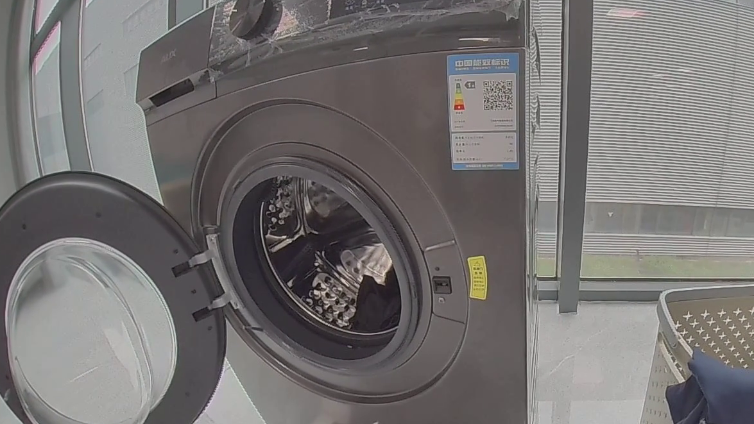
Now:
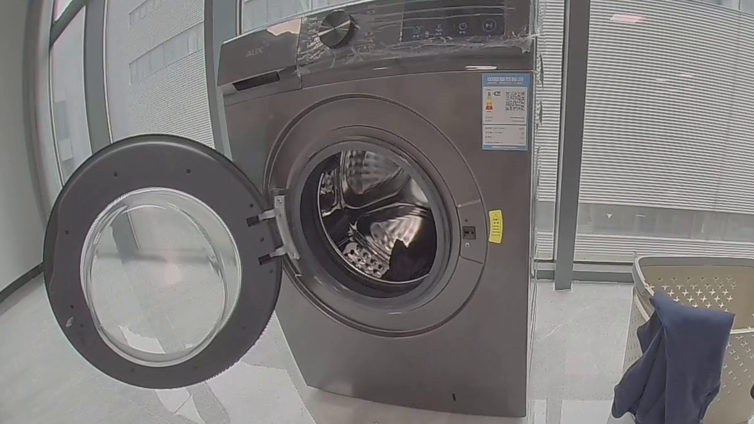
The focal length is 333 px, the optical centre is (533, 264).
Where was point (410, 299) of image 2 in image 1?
[379, 360]
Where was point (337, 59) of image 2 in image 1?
[253, 54]
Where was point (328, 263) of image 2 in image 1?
[279, 313]
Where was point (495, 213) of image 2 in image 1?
[475, 261]
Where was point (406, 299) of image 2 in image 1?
[374, 359]
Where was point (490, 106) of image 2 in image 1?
[461, 104]
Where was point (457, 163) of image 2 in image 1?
[419, 190]
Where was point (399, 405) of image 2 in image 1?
out of view
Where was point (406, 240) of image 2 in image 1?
[377, 276]
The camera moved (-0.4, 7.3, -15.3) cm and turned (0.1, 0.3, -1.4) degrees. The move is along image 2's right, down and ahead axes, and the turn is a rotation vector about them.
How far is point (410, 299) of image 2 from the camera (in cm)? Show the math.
Match in image 1: (379, 360)
Lens distortion: too large to triangulate
Depth ≈ 60.4 cm
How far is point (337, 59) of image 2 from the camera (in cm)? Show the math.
Match in image 1: (253, 54)
Lens distortion: too large to triangulate
Depth ≈ 41.1 cm
